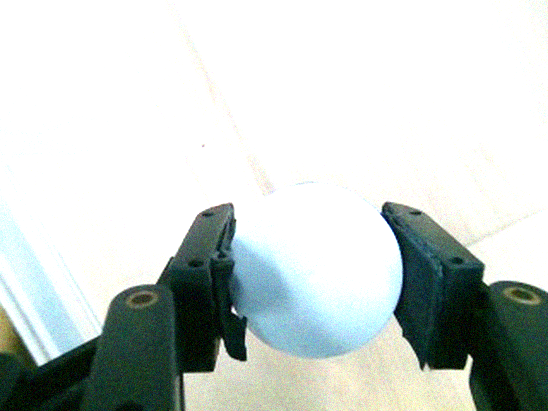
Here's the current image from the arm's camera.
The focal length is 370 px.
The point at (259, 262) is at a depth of 8.1 centimetres.
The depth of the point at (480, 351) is 6.6 centimetres.
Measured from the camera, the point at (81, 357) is 6.4 centimetres away.
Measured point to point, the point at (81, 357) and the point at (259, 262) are 3.7 centimetres apart.
